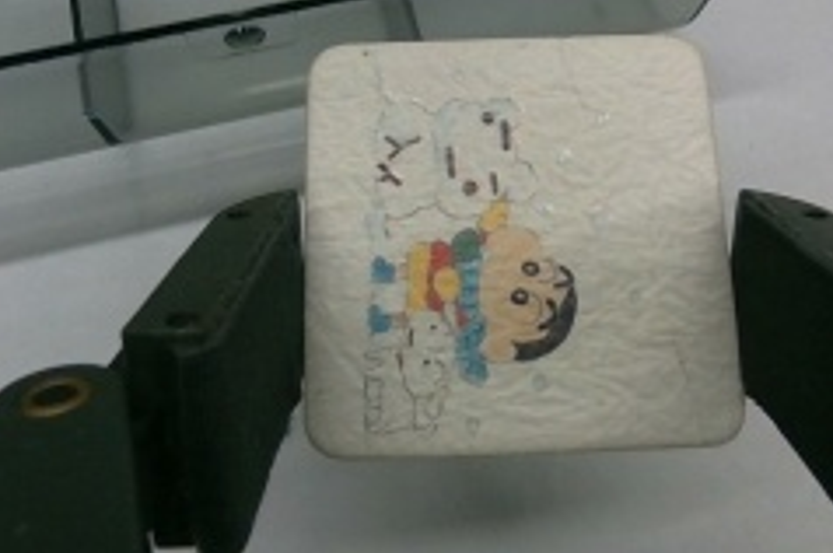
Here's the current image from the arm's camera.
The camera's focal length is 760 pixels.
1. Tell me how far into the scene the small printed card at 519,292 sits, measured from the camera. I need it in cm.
9.1 cm
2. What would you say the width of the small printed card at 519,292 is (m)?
0.051 m
